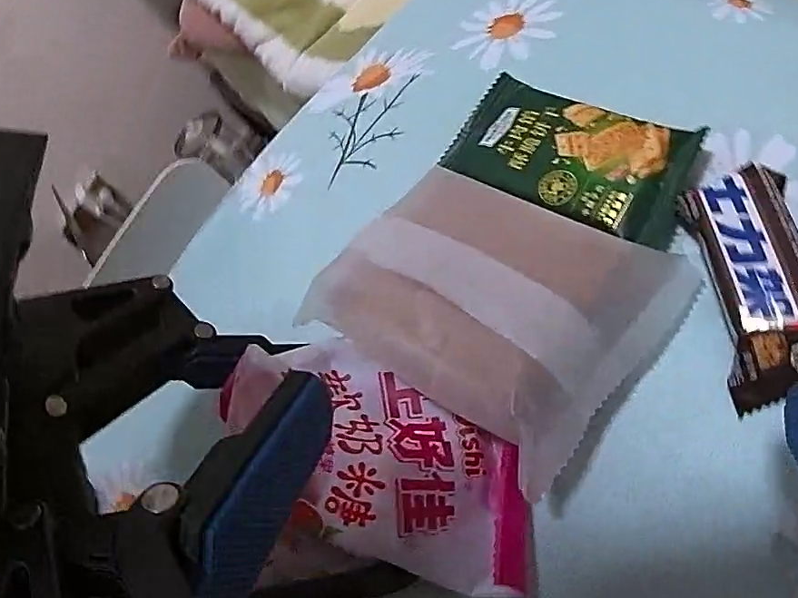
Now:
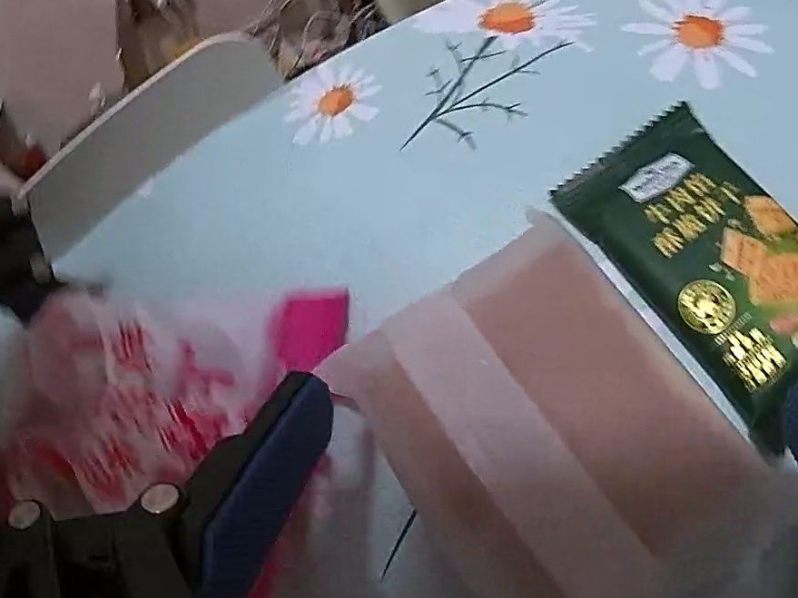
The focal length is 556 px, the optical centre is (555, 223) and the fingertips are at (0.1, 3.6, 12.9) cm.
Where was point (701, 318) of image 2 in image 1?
[556, 195]
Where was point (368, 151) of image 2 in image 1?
[306, 203]
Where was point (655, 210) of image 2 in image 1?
[503, 146]
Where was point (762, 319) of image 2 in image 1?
[599, 177]
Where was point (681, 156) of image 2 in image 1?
[512, 107]
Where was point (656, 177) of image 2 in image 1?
[499, 126]
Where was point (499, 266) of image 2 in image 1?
[415, 195]
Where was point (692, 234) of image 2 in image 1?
[532, 149]
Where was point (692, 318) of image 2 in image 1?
[550, 198]
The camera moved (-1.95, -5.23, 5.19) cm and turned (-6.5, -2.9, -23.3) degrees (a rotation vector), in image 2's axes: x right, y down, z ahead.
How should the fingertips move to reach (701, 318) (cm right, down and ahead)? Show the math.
In image 1: (556, 195)
Lens distortion: small
Without the rotation = (556, 195) rotated by (6.5, 2.9, 23.3) degrees = (608, 141)
Shift in y = 141 - 318 = -177 px
Pixels from centre = 141 - 223 = -82 px
Depth = (focal length * move down - pixels from centre * move ahead) / shift = (556 * (-5.23) - (-82) * 5.19) / (-177) = (-2907.88 - (-425.58)) / (-177) = -2482.3 / (-177) = 14.0 cm
Right of the camera ≈ 3.8 cm
Down from the camera ≈ 2.5 cm
From the fingertips = (right, down, depth) - fingertips = (3.8, 2.5, 14.0) - (0.1, 3.6, 12.9) = (3.7, -1.1, 1.1) cm
Between the fingers? maybe
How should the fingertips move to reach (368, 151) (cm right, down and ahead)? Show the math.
In image 1: (306, 203)
Lens distortion: too large to triangulate
Depth ≈ 18.2 cm
Right of the camera ≈ -6.4 cm
Down from the camera ≈ -2.4 cm
From the fingertips = (right, down, depth) - fingertips = (-6.4, -2.4, 18.2) - (0.1, 3.6, 12.9) = (-6.5, -6.0, 5.3) cm
Between the fingers? no
